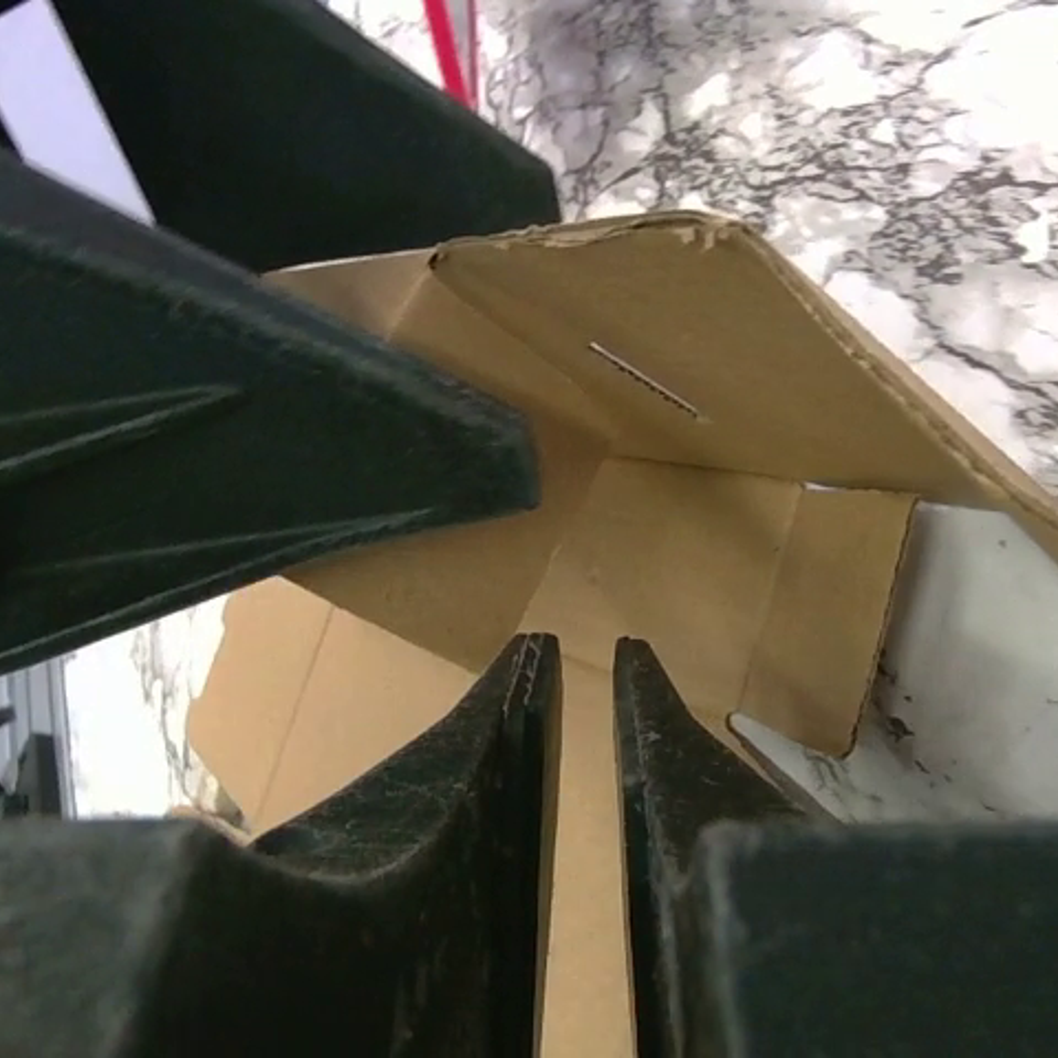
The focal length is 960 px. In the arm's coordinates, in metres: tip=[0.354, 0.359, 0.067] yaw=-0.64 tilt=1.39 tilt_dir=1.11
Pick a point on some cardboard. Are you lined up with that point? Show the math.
Cardboard: at (746, 439)
Where the gripper would land, going straight down: (585, 656)
Error right in the picture ≈ 0.021 m
Error up in the picture ≈ 0.039 m
Picture right, in the arm's axes = (cos(yaw), sin(yaw)) = (cos(-0.64), sin(-0.64)) = (0.802, -0.597)
Picture up, in the arm's axes = (-sin(yaw), cos(yaw)) = (0.597, 0.802)
Move = error right × picture right + error up × picture up = 0.021 × (0.802, -0.597) + 0.039 × (0.597, 0.802) = (0.040, 0.019) m
New position = tip + move = (0.354, 0.359) + (0.040, 0.019) = (0.394, 0.378) m
Distance to move = √(0.040² + 0.019²) = 0.044 m
Lined up (within 0.02 m)? 0.044 ≥ 0.02, so no
